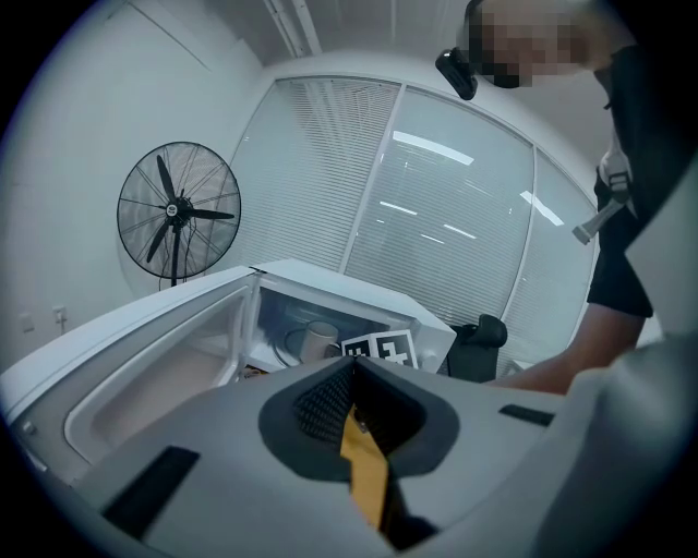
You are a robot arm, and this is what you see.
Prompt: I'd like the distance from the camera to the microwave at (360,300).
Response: 32.3 cm.

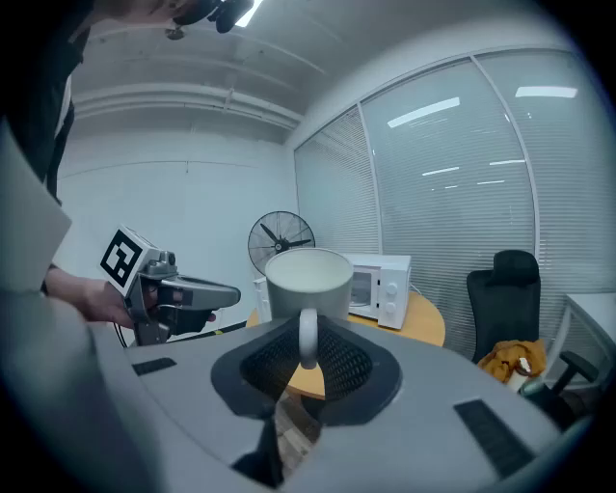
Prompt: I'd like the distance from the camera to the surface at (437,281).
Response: 78.3 cm.

